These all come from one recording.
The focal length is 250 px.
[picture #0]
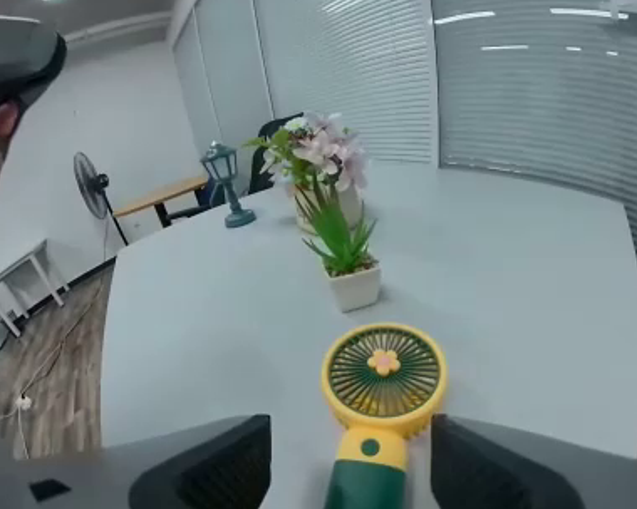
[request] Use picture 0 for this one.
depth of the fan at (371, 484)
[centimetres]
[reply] 8.0cm
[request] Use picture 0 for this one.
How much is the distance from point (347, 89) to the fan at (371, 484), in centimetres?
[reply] 126.3cm
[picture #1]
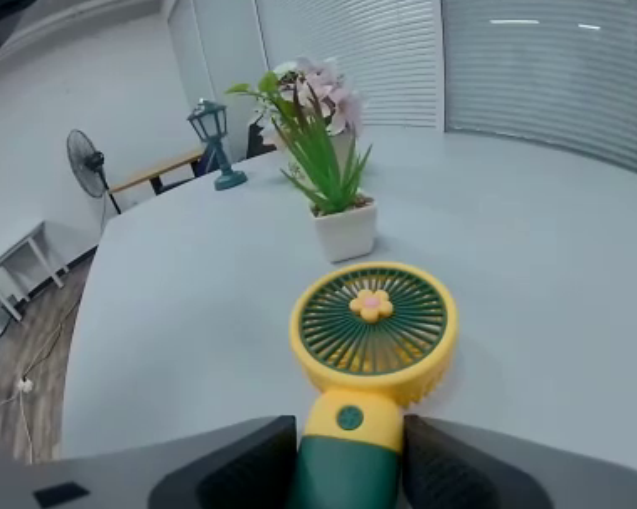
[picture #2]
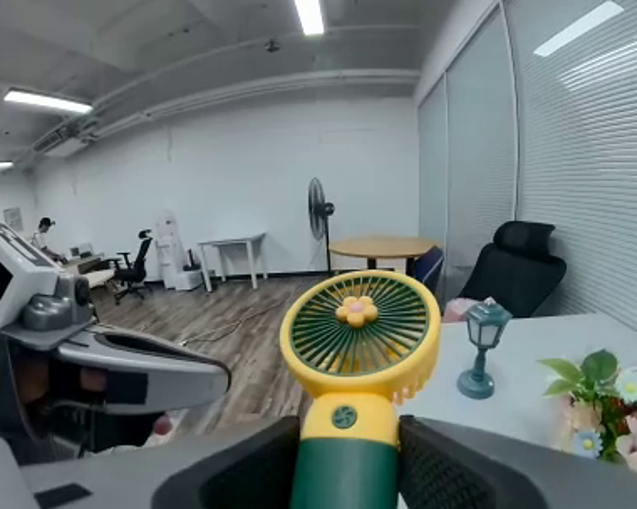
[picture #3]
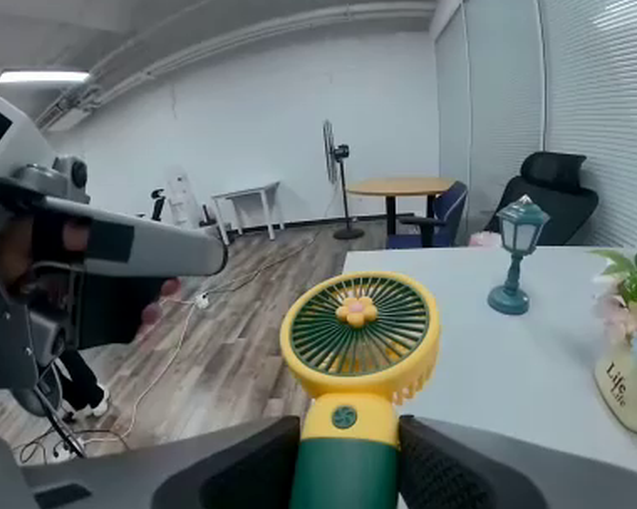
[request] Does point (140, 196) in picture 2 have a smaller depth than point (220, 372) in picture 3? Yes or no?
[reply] No
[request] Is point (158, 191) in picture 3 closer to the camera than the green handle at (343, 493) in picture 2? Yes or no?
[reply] No
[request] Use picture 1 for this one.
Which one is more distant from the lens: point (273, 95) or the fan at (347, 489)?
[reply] Point (273, 95)
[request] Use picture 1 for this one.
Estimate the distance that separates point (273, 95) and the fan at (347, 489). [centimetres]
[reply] 39.8cm
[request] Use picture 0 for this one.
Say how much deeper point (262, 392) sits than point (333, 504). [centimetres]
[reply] 10.1cm
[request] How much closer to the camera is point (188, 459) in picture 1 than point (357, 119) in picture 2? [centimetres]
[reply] 328.6cm
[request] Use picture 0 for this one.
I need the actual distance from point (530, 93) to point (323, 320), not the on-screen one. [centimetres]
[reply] 83.2cm
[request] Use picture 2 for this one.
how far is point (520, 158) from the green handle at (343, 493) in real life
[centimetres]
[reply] 164.0cm
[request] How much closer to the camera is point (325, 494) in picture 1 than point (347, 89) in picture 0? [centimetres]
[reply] 96.9cm
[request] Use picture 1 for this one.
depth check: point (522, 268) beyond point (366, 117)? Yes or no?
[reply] No
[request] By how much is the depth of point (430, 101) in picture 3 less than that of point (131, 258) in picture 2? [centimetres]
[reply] 120.4cm
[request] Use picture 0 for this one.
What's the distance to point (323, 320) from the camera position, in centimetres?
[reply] 24.2cm
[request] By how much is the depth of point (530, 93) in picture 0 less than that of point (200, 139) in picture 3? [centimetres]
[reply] 307.4cm
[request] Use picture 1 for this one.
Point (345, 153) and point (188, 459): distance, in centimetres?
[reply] 37.4cm
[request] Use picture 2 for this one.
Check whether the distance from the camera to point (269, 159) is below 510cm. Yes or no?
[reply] Yes
